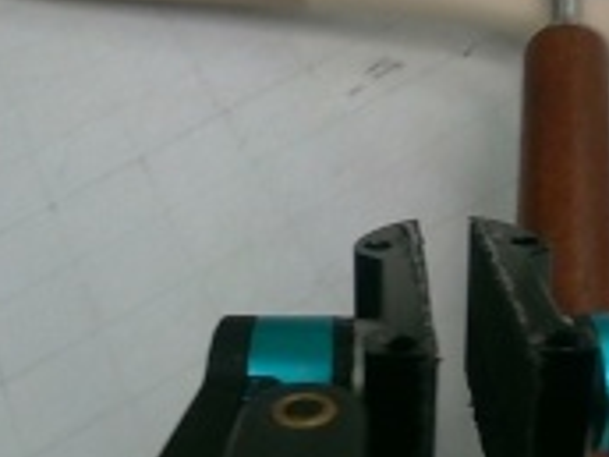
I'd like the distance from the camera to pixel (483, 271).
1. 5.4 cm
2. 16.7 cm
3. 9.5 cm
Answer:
3.
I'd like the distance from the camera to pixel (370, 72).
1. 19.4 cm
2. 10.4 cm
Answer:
1.
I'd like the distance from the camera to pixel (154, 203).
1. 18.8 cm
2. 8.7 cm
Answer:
1.
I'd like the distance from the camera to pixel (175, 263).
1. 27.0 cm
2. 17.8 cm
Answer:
2.
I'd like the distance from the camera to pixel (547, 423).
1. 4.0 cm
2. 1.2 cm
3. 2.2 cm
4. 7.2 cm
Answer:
4.
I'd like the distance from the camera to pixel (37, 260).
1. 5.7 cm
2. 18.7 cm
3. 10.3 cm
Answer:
2.
